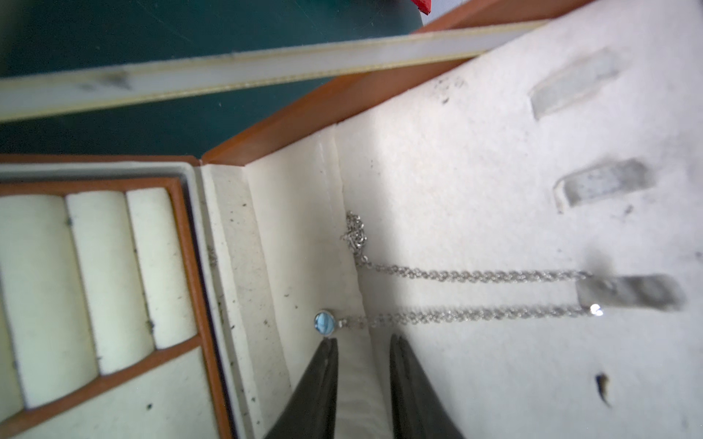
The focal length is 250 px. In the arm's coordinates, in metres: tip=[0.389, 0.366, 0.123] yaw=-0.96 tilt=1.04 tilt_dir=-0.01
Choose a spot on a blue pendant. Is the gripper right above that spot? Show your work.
Blue pendant: at (326, 323)
Where the gripper would land: (361, 353)
Offset right in the picture ≈ -0.011 m
Offset up in the picture ≈ 0.010 m
Picture right, in the arm's axes = (cos(yaw), sin(yaw)) = (cos(-0.96), sin(-0.96)) = (0.574, -0.819)
Picture up, in the arm's axes = (-sin(yaw), cos(yaw)) = (0.819, 0.574)
Move = offset right × picture right + offset up × picture up = -0.011 × (0.574, -0.819) + 0.010 × (0.819, 0.574) = (0.002, 0.015) m
Goal = tip + move = (0.389, 0.366) + (0.002, 0.015) = (0.391, 0.381) m
Distance to move = √(0.002² + 0.015²) = 0.015 m
Lined up (within 0.02 m)? 0.015 < 0.02, so yes
